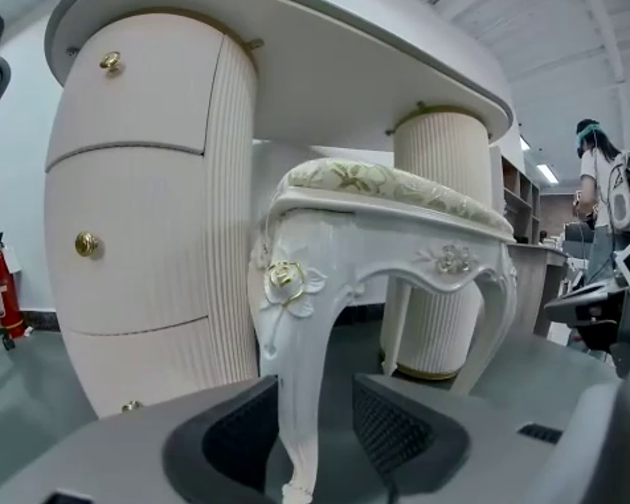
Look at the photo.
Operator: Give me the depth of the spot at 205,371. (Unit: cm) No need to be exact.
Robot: 28
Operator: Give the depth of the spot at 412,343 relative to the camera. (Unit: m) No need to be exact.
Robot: 0.47
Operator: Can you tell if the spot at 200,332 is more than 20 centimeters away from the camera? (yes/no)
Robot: Yes
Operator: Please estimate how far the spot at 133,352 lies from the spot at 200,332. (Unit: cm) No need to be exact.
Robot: 11
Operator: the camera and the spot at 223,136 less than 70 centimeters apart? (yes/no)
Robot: Yes
